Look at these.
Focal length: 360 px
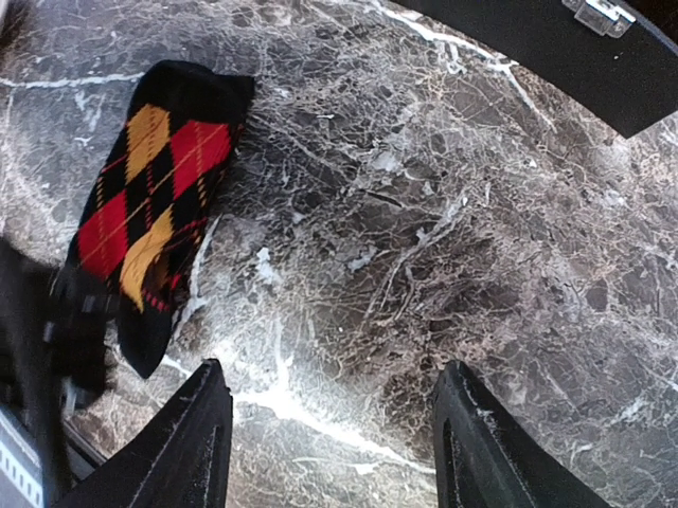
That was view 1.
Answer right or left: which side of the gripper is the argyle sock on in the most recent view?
left
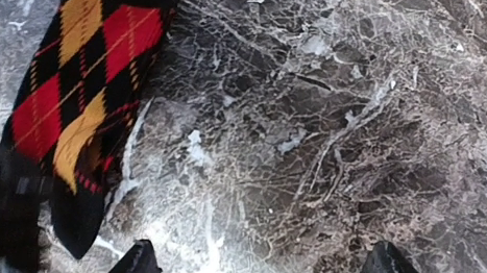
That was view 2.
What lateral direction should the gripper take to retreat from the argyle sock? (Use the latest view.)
right
